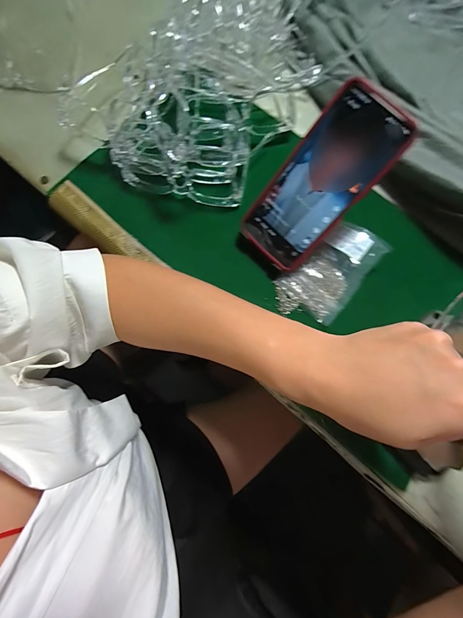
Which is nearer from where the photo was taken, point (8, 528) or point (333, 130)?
point (8, 528)

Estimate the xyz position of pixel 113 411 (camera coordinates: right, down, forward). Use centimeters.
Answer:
(-10.9, 9.5, 27.3)

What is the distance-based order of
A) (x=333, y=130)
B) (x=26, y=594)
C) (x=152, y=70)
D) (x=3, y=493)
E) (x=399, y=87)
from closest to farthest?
(x=26, y=594), (x=3, y=493), (x=333, y=130), (x=152, y=70), (x=399, y=87)

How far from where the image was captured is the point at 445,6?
0.456 meters

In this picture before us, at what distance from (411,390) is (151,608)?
211 mm

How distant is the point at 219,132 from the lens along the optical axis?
344 mm

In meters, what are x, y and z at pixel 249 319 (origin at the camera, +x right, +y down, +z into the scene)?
(0.014, 0.008, 0.225)

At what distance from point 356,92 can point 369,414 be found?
0.266 m

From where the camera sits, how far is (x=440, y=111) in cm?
39.6

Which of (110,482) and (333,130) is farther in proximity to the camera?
(333,130)

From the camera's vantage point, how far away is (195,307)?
228 millimetres

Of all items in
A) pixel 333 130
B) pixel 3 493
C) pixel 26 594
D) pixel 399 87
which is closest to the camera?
pixel 26 594

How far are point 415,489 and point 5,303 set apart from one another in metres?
0.401

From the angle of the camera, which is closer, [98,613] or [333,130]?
[98,613]

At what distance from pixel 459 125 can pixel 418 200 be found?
157 mm

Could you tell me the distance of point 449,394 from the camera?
0.158 meters

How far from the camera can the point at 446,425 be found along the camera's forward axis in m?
0.160

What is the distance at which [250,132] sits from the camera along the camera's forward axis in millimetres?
370

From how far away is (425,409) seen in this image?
163 mm

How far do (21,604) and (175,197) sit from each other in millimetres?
356

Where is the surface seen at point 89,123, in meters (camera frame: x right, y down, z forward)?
(-0.183, -0.240, 0.382)

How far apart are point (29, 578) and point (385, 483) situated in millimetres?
304

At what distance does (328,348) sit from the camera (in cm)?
20.5
